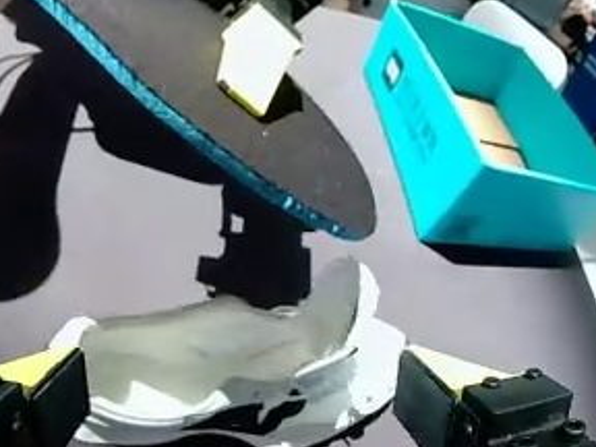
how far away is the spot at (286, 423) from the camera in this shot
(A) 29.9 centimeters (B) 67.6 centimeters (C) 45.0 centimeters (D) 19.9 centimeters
(A) 29.9 centimeters
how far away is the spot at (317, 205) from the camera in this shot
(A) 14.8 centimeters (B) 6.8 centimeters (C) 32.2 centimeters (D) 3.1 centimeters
(A) 14.8 centimeters
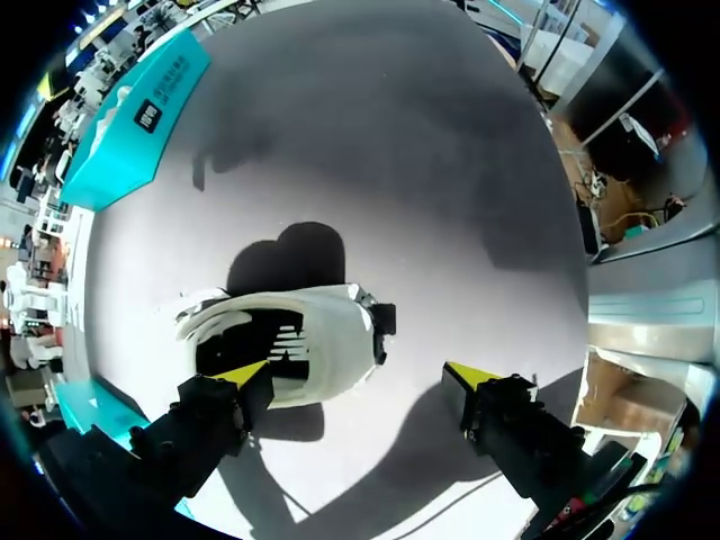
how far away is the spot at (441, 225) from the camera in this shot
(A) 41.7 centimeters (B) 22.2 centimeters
(B) 22.2 centimeters
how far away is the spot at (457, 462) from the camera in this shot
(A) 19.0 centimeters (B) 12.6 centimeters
(A) 19.0 centimeters
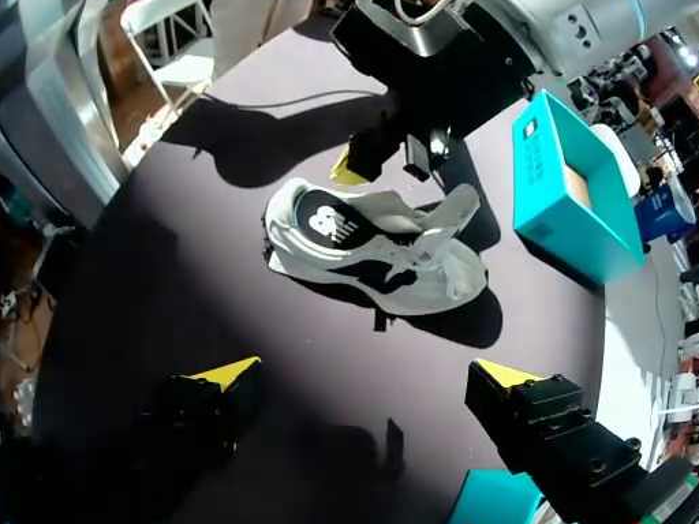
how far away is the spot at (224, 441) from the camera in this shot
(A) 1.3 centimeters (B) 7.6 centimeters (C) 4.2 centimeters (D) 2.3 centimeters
(B) 7.6 centimeters
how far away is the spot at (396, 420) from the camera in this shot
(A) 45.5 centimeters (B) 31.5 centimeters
(B) 31.5 centimeters
